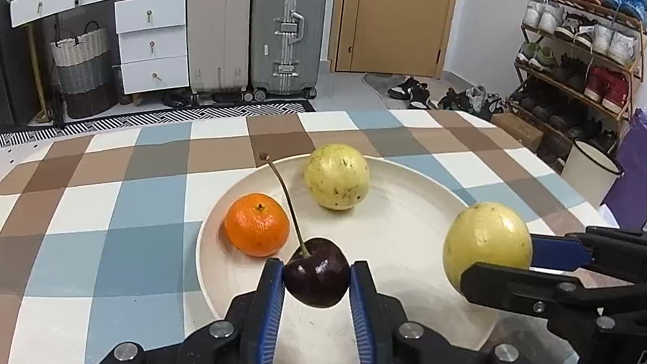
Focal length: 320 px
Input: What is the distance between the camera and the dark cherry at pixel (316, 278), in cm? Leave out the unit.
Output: 12.1
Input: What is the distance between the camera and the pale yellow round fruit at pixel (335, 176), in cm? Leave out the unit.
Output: 25.2
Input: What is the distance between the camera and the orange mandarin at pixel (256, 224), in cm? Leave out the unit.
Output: 21.5
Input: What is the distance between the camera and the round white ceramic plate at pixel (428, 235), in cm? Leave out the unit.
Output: 26.3
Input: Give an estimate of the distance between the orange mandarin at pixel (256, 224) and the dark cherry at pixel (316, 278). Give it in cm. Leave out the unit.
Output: 10.3
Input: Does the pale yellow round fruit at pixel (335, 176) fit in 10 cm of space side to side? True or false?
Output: True.
